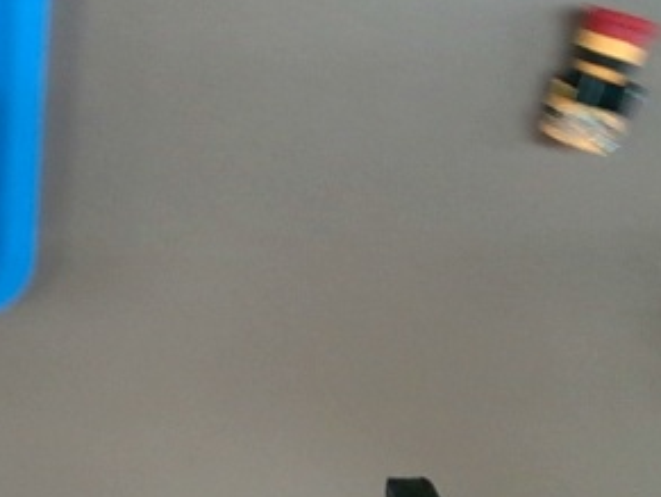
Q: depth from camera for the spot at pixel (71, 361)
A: I'd estimate 52.0cm.
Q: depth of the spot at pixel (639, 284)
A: Its depth is about 57.6cm.
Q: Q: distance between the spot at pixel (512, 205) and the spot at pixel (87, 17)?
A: Around 27.1cm, point to point.
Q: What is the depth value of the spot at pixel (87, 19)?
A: 46.3cm, roughly.
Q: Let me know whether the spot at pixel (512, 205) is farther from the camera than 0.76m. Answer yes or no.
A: no
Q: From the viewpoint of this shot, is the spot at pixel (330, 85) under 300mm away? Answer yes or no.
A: no
